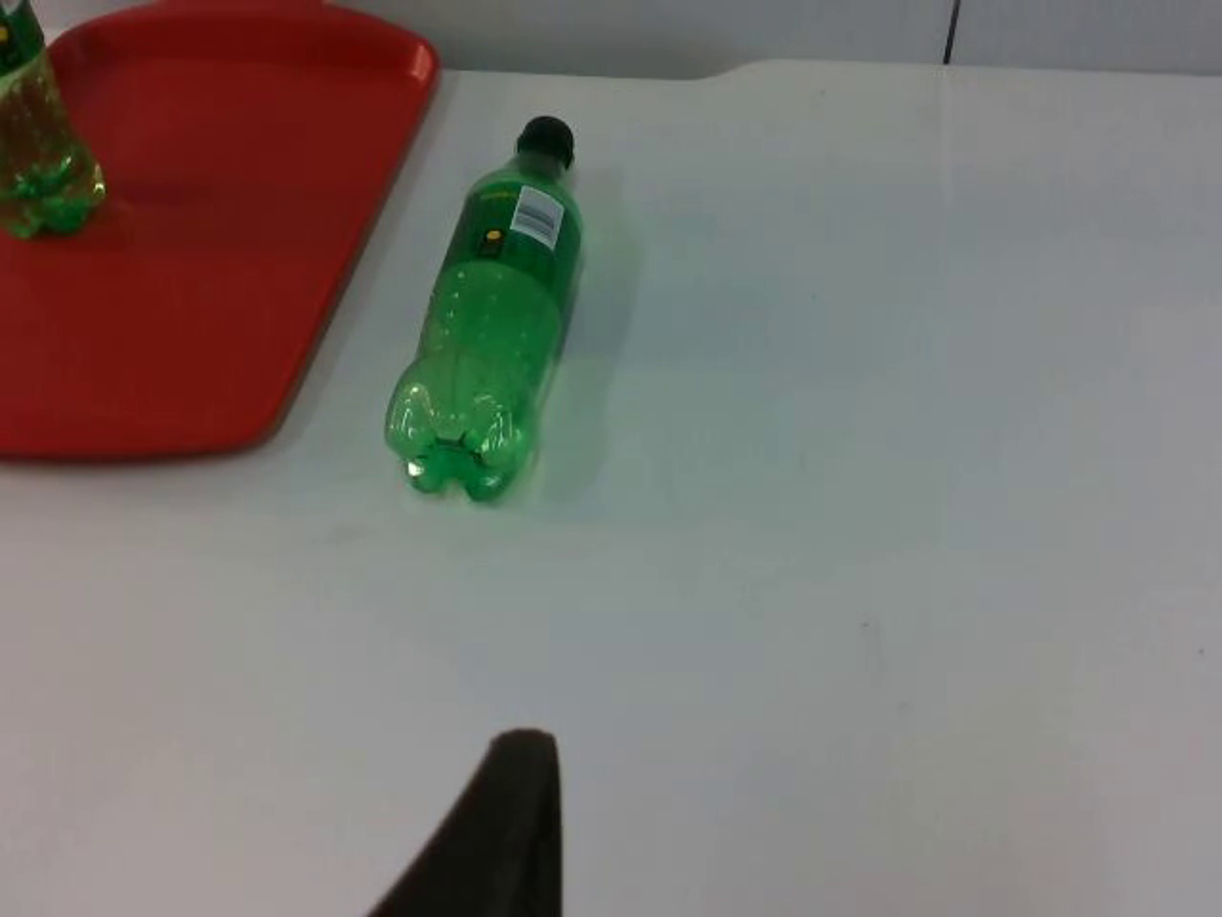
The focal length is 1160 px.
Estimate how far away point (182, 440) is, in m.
0.528
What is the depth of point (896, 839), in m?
0.404
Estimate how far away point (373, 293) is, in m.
0.602
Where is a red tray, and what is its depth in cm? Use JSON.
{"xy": [249, 128], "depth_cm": 69.9}
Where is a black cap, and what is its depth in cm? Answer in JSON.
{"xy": [548, 138], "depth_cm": 62.3}
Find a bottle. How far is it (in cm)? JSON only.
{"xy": [464, 402], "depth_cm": 48.3}
